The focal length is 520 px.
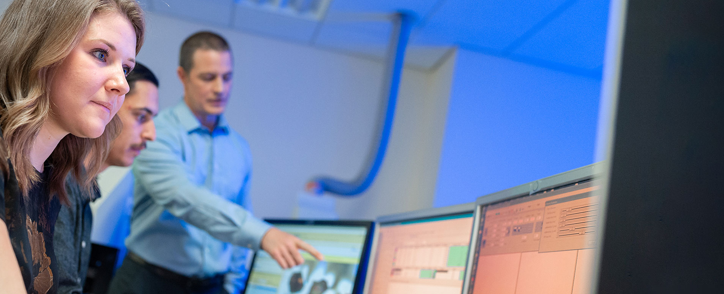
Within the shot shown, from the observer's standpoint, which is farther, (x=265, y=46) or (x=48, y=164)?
(x=265, y=46)

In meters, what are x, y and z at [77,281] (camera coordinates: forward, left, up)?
(1.09, 0.60, -0.28)

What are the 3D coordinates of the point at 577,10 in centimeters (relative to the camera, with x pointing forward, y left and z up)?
(222, -92, 59)

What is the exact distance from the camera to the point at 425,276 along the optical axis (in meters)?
1.07

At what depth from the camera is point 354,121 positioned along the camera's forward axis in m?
2.88

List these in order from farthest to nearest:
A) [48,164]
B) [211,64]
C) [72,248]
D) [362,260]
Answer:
1. [211,64]
2. [362,260]
3. [72,248]
4. [48,164]

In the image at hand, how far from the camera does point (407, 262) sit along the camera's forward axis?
1.15m

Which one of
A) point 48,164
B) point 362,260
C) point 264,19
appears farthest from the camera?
point 264,19

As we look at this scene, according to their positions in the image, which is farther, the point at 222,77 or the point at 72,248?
the point at 222,77

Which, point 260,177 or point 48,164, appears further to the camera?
point 260,177

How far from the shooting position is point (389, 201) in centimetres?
285

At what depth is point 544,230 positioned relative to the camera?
30.2 inches

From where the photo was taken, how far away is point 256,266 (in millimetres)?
1557

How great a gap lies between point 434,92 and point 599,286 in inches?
105

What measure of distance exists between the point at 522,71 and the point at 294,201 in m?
1.43

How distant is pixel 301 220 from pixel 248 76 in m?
1.43

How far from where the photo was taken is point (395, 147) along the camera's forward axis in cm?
290

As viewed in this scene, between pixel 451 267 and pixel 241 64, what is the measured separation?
80.7 inches

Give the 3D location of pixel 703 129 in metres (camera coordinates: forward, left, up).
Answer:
(0.33, -0.22, 0.01)

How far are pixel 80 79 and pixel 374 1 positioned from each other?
5.88 ft

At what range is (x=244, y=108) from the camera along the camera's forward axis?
2732 millimetres

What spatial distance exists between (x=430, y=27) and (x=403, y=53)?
0.20m

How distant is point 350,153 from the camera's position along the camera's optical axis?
9.32 feet
